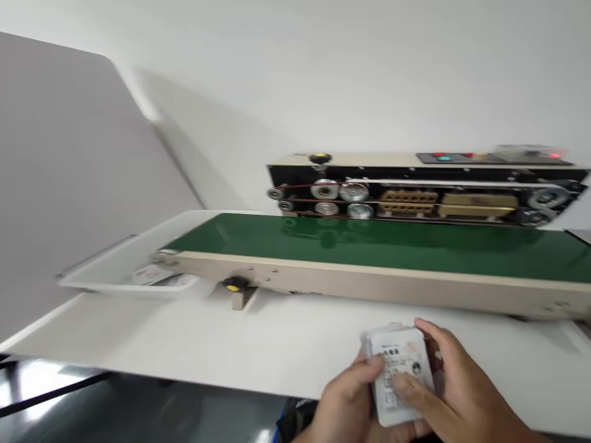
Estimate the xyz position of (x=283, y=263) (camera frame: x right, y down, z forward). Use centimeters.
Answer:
(-1.4, 7.4, 27.6)

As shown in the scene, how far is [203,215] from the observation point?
58.3 cm

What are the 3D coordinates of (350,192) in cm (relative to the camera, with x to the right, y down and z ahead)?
(9.6, -6.7, 33.0)

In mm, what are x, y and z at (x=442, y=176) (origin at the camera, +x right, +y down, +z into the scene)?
(255, -106, 293)

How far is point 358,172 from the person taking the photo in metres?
0.353

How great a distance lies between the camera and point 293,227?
43.6cm

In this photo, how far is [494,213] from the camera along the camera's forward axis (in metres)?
0.264

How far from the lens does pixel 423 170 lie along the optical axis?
11.77 inches

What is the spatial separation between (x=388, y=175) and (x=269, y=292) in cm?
36.1

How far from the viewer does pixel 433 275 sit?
0.203 meters

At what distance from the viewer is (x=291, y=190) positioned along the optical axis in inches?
16.76

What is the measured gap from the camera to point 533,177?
0.234 metres

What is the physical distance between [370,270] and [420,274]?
0.060m

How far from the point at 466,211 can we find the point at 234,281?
1.343 feet

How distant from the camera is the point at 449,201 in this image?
28.0 cm
